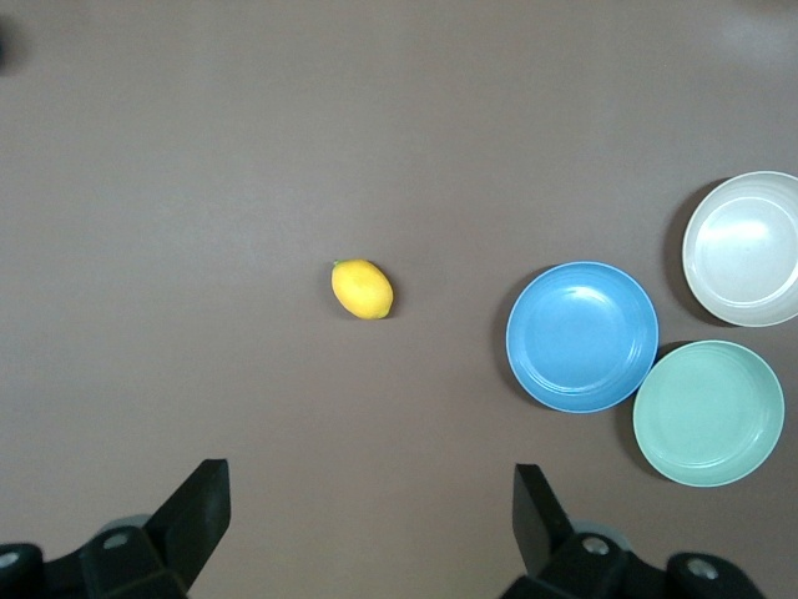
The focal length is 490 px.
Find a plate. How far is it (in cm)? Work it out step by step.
Location: (582, 333)
Endpoints: (506, 337), (657, 337)
Apparent size = 657 − 506 = 151 px
Physical size ≈ 19.5 cm
Distance from the camera = focal length × physical size ÷ apparent size = 490 × 19.5 ÷ 151 = 63.3 cm
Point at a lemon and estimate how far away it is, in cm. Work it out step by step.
Location: (362, 287)
Endpoints: (333, 288), (392, 288)
Apparent size = 392 − 333 = 59 px
Physical size ≈ 7.3 cm
Distance from the camera = focal length × physical size ÷ apparent size = 490 × 7.3 ÷ 59 = 60.6 cm
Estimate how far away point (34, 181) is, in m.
0.64
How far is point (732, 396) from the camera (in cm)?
64.1
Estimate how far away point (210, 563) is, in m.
0.68
